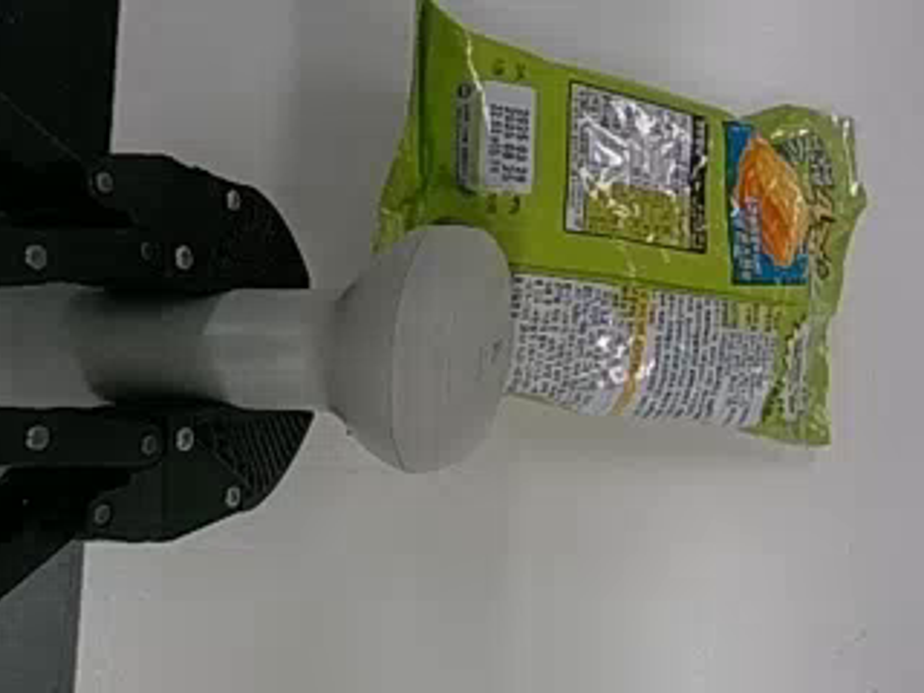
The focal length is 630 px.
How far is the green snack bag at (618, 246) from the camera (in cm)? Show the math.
Real span ≈ 13.1 cm
Edges: (587, 410), (649, 89)
Apparent span = √((649 − 587)² + (410 − 89)²) = 327 px
Distance from the camera = focal length × real span / apparent span = 630 × 13.1 / 327 = 25.2 cm
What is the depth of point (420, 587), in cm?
27.1
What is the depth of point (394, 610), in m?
0.27
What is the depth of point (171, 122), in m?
0.24
